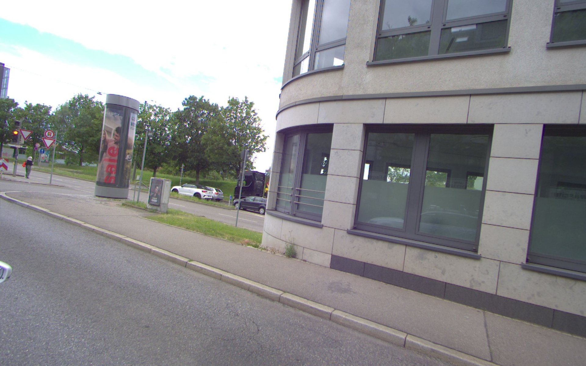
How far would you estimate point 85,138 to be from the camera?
1582 inches

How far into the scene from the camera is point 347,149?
19.2 ft

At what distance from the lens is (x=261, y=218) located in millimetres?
23537

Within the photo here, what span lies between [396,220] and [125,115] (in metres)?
14.1

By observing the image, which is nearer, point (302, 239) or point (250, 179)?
point (302, 239)

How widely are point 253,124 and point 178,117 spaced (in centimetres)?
1333

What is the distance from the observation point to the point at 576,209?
4292mm

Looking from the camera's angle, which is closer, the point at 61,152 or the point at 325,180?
the point at 325,180

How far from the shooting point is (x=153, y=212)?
1064 cm

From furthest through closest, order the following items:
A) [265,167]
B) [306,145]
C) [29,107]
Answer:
[29,107] → [265,167] → [306,145]

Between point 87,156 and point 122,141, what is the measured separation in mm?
51475

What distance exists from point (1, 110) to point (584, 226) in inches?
2760

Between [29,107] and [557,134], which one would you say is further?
[29,107]

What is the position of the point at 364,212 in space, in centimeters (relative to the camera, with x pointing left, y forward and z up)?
(-137, 588, -39)

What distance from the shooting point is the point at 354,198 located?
18.9 feet

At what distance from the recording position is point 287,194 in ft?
23.6

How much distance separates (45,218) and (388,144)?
9.06m

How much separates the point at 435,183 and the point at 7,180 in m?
24.7

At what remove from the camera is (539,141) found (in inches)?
171

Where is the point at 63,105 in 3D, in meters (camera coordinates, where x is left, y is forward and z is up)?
(40.00, 52.30, 14.29)

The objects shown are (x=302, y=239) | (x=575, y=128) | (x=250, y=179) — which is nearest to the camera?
(x=575, y=128)

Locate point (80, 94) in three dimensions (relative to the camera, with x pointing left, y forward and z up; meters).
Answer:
(39.96, 56.18, 17.31)

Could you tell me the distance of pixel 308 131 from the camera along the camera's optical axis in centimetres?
677
